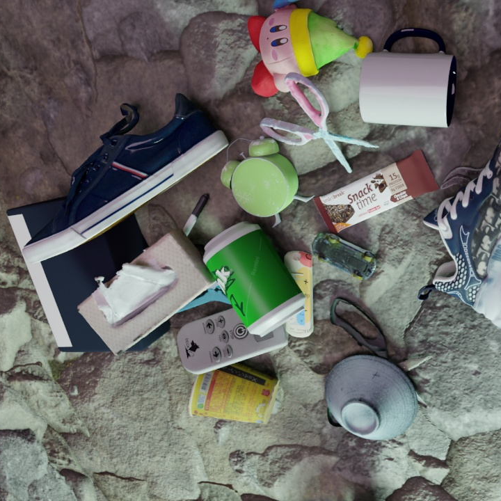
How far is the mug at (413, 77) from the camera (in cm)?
72.5
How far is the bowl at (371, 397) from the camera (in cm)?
88.2
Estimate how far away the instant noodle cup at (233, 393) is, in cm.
94.0
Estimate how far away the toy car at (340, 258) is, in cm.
84.5
